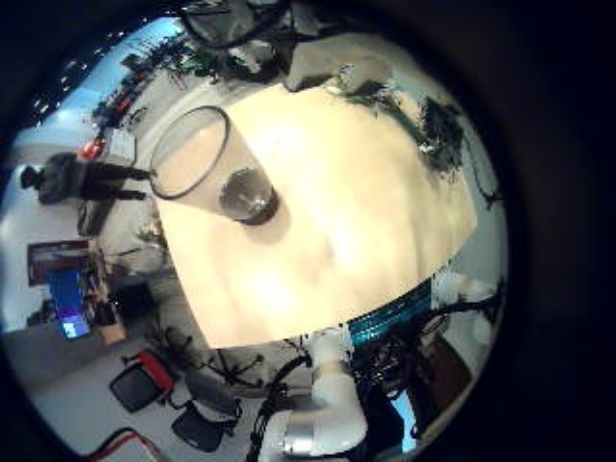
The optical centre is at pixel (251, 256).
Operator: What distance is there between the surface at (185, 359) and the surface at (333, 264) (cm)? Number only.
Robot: 209.1
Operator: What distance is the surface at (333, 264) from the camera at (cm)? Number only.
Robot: 31.2
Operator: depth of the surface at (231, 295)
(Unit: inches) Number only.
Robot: 16.0
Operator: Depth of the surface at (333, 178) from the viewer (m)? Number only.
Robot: 0.292
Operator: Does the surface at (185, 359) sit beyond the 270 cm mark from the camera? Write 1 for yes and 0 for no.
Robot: 0
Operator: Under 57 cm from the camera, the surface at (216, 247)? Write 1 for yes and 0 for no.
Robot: 1
